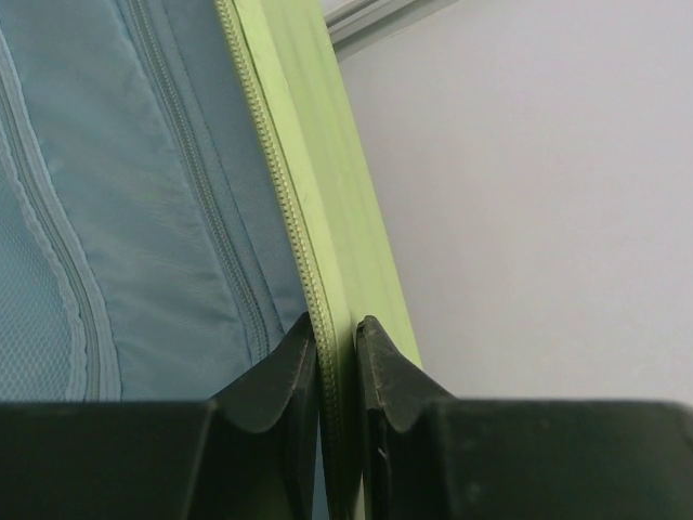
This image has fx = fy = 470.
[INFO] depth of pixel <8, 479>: 3 centimeters.
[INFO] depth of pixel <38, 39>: 25 centimeters.
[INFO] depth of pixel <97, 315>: 25 centimeters.
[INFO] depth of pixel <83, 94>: 25 centimeters.
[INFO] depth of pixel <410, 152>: 39 centimeters.
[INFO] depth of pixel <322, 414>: 11 centimeters.
